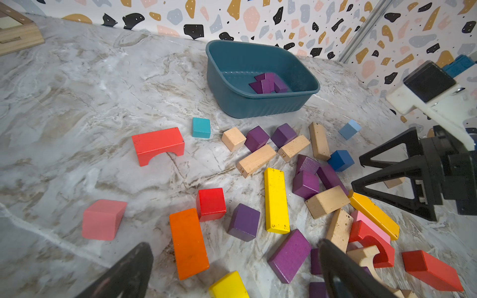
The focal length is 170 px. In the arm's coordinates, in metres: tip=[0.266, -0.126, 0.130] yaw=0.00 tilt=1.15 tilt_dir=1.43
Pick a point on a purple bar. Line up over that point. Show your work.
Purple bar: pixel (285, 262)
Going straight down, the gripper lands at: (209, 265)
Gap right in the picture ~ 0.093 m
Gap up in the picture ~ 0.006 m
Picture right, in the arm's axes = (cos(yaw), sin(yaw)) = (cos(0.00), sin(0.00)) = (1.000, 0.000)
Picture up, in the arm's axes = (-sin(yaw), cos(yaw)) = (0.000, 1.000)
Move = gap right * picture right + gap up * picture up = 0.093 * (1.000, 0.000) + 0.006 * (0.000, 1.000) = (0.093, 0.006) m
Target = tip + move = (0.266, -0.126) + (0.093, 0.006) = (0.359, -0.120) m
Length of the move = sqrt(0.093**2 + 0.006**2) = 0.093 m
Lined up before moving (within 0.02 m)? 0.093 >= 0.02, so no
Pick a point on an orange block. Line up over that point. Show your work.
Orange block: pixel (187, 239)
Going straight down, the gripper lands at: (209, 265)
Gap right in the picture ~ -0.023 m
Gap up in the picture ~ 0.021 m
Picture right, in the arm's axes = (cos(yaw), sin(yaw)) = (cos(0.00), sin(0.00)) = (1.000, 0.000)
Picture up, in the arm's axes = (-sin(yaw), cos(yaw)) = (0.000, 1.000)
Move = gap right * picture right + gap up * picture up = -0.023 * (1.000, 0.000) + 0.021 * (0.000, 1.000) = (-0.023, 0.021) m
Target = tip + move = (0.266, -0.126) + (-0.023, 0.021) = (0.243, -0.105) m
Length of the move = sqrt((-0.023)**2 + 0.021**2) = 0.031 m
Lined up before moving (within 0.02 m)? 0.031 >= 0.02, so no
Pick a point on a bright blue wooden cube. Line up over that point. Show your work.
Bright blue wooden cube: pixel (340, 162)
Going straight down, the gripper lands at: (209, 265)
Gap right in the picture ~ 0.231 m
Gap up in the picture ~ 0.158 m
Picture right, in the arm's axes = (cos(yaw), sin(yaw)) = (cos(0.00), sin(0.00)) = (1.000, 0.000)
Picture up, in the arm's axes = (-sin(yaw), cos(yaw)) = (0.000, 1.000)
Move = gap right * picture right + gap up * picture up = 0.231 * (1.000, 0.000) + 0.158 * (0.000, 1.000) = (0.231, 0.158) m
Target = tip + move = (0.266, -0.126) + (0.231, 0.158) = (0.497, 0.032) m
Length of the move = sqrt(0.231**2 + 0.158**2) = 0.280 m
Lined up before moving (within 0.02 m)? 0.280 >= 0.02, so no
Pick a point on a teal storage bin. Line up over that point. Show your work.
Teal storage bin: pixel (239, 61)
Going straight down, the gripper lands at: (209, 265)
Gap right in the picture ~ 0.033 m
Gap up in the picture ~ 0.381 m
Picture right, in the arm's axes = (cos(yaw), sin(yaw)) = (cos(0.00), sin(0.00)) = (1.000, 0.000)
Picture up, in the arm's axes = (-sin(yaw), cos(yaw)) = (0.000, 1.000)
Move = gap right * picture right + gap up * picture up = 0.033 * (1.000, 0.000) + 0.381 * (0.000, 1.000) = (0.033, 0.381) m
Target = tip + move = (0.266, -0.126) + (0.033, 0.381) = (0.299, 0.255) m
Length of the move = sqrt(0.033**2 + 0.381**2) = 0.382 m
Lined up before moving (within 0.02 m)? 0.382 >= 0.02, so no
